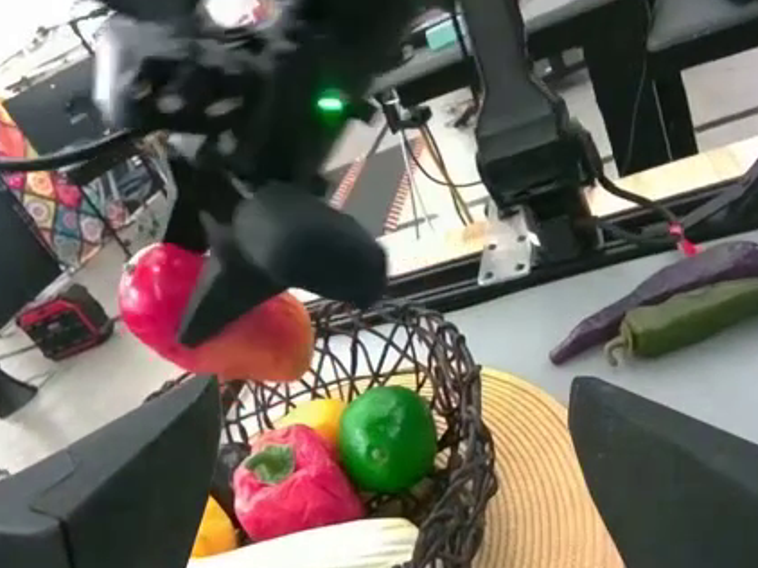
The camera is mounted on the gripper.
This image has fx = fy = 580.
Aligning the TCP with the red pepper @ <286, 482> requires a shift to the left.
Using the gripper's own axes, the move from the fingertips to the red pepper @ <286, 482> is 1.8 inches left, 6.5 inches down and 7.5 inches forward.
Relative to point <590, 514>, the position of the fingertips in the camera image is higher.
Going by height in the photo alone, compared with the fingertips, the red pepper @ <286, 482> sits lower.
